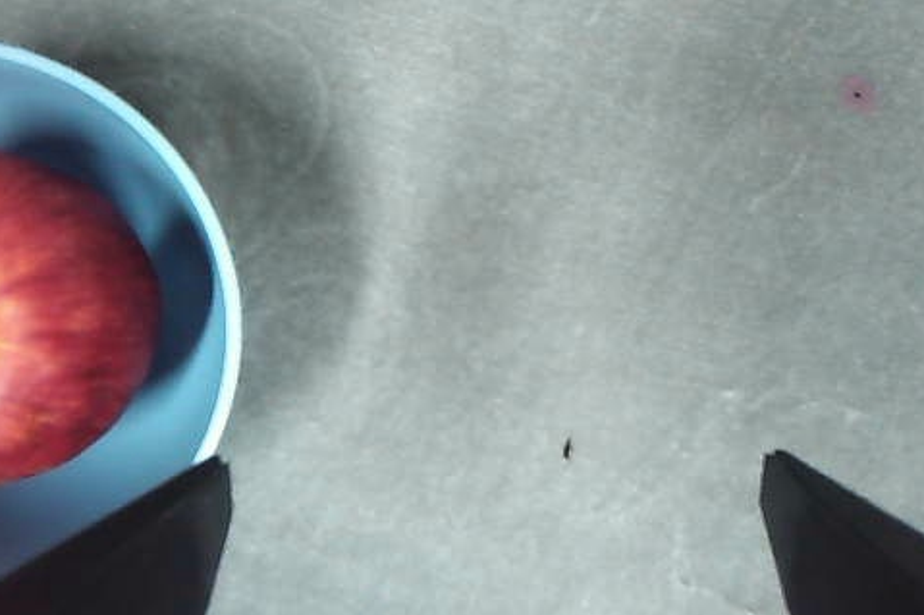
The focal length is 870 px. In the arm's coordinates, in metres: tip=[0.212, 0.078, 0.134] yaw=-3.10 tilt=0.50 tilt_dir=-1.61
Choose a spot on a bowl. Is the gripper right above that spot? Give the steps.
Bowl: pixel (155, 199)
Where the gripper would land: (478, 433)
Error right in the picture: about -0.085 m
Error up in the picture: about 0.060 m
Picture right, in the arm's axes = (cos(yaw), sin(yaw)) = (cos(-3.10), sin(-3.10)) = (-0.999, -0.042)
Picture up, in the arm's axes = (-sin(yaw), cos(yaw)) = (0.042, -0.999)
Move = error right * picture right + error up * picture up = -0.085 * (-0.999, -0.042) + 0.060 * (0.042, -0.999) = (0.087, -0.056) m
New position = tip + move = (0.212, 0.078) + (0.087, -0.056) = (0.299, 0.022) m
Distance to move = sqrt(0.087^2 + (-0.056)^2) = 0.103 m
Lined up (within 0.02 m)? 0.103 >= 0.02, so no
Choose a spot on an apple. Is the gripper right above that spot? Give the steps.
Apple: pixel (0, 315)
Where the gripper would land: (478, 433)
Error right in the picture: about -0.093 m
Error up in the picture: about 0.026 m
Picture right, in the arm's axes = (cos(yaw), sin(yaw)) = (cos(-3.10), sin(-3.10)) = (-0.999, -0.042)
Picture up, in the arm's axes = (-sin(yaw), cos(yaw)) = (0.042, -0.999)
Move = error right * picture right + error up * picture up = -0.093 * (-0.999, -0.042) + 0.026 * (0.042, -0.999) = (0.094, -0.022) m
New position = tip + move = (0.212, 0.078) + (0.094, -0.022) = (0.306, 0.056) m
Distance to move = sqrt(0.094^2 + (-0.022)^2) = 0.097 m
Lined up (within 0.02 m)? 0.097 >= 0.02, so no
